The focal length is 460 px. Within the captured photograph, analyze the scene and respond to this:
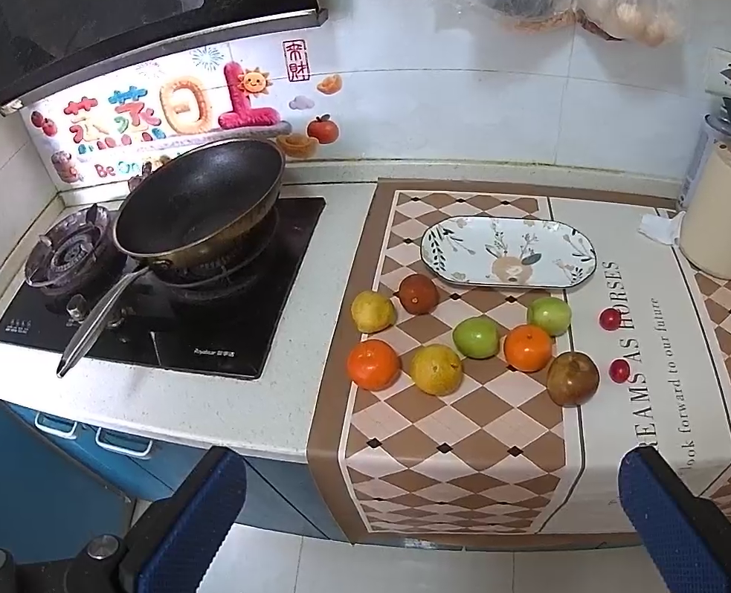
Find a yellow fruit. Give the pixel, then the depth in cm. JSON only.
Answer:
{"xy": [372, 310], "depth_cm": 61.1}

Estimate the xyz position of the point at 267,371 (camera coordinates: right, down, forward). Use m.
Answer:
(-0.139, 0.104, 0.623)

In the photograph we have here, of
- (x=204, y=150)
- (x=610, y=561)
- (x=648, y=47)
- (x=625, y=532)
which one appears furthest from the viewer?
(x=610, y=561)

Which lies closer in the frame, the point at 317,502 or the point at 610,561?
the point at 317,502

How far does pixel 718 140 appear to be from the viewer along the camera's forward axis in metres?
0.579

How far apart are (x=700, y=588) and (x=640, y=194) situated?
0.922 metres

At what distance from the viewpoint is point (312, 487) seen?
643 mm

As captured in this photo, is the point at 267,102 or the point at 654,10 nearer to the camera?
the point at 654,10

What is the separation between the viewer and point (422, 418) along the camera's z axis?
54.1 centimetres

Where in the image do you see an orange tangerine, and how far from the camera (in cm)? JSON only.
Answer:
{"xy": [373, 364], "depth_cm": 55.9}

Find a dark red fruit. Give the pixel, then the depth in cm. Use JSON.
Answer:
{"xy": [418, 293], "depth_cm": 62.2}

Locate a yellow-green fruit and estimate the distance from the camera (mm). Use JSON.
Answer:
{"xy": [435, 369], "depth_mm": 530}

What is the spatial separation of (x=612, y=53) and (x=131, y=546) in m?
0.840

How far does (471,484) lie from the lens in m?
0.516

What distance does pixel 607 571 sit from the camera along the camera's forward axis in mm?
959

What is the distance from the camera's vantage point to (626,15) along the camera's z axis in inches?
18.57

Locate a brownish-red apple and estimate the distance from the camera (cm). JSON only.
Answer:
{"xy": [572, 379], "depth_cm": 49.2}

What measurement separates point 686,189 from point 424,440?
69.7cm

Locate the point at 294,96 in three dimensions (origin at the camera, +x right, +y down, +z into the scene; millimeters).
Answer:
(-143, -373, 794)

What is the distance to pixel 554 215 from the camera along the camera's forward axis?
767 millimetres

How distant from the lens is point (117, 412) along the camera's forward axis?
2.002 ft

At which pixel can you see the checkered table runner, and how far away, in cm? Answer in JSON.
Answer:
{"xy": [457, 451], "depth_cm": 50.5}

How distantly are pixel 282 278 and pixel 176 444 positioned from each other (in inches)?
12.28
